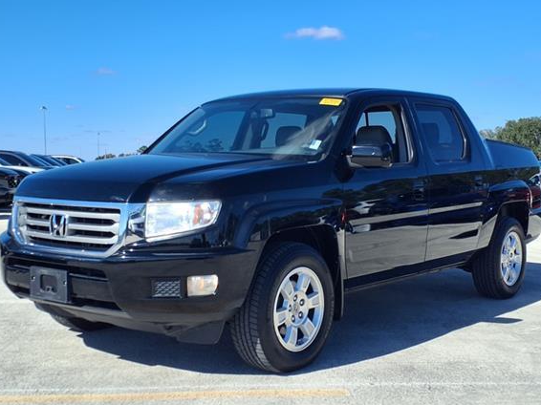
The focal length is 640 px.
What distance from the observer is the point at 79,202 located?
381 cm

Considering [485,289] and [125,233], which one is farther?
[485,289]

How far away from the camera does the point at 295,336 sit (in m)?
4.14

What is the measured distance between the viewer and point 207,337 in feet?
12.7

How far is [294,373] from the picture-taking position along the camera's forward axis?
13.7 feet

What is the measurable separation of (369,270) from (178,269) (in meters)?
1.71

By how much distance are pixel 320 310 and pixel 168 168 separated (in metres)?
1.37

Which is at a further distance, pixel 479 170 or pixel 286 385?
pixel 479 170

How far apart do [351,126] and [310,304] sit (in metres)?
1.36

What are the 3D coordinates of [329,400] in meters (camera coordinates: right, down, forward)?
(0.34, 1.15, 3.71)

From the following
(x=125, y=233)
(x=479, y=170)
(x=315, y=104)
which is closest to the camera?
(x=125, y=233)

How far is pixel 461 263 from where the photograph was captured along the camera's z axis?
596 cm

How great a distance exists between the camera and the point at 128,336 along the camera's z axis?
503 centimetres

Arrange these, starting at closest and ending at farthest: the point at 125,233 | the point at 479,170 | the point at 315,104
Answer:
1. the point at 125,233
2. the point at 315,104
3. the point at 479,170

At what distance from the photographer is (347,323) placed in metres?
5.39

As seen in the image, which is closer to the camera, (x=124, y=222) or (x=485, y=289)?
(x=124, y=222)

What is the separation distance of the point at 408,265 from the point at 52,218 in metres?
2.75

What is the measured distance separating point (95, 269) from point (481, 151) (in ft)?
13.1

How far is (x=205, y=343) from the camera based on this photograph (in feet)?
12.7

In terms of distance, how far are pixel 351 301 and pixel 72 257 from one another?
3.25 metres

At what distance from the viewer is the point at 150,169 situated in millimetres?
4021

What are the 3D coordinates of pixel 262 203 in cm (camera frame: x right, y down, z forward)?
(-5, 1, 387)

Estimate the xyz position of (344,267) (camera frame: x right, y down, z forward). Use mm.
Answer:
(519, 458, 4477)
